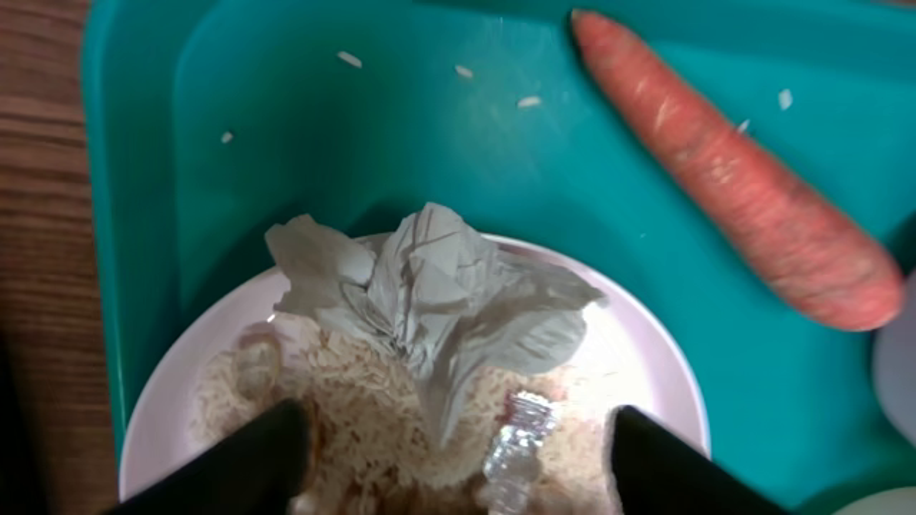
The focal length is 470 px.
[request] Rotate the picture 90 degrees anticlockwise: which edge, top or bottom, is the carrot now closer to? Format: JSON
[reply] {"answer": "top"}
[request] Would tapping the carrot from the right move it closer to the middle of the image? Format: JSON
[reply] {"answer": "yes"}
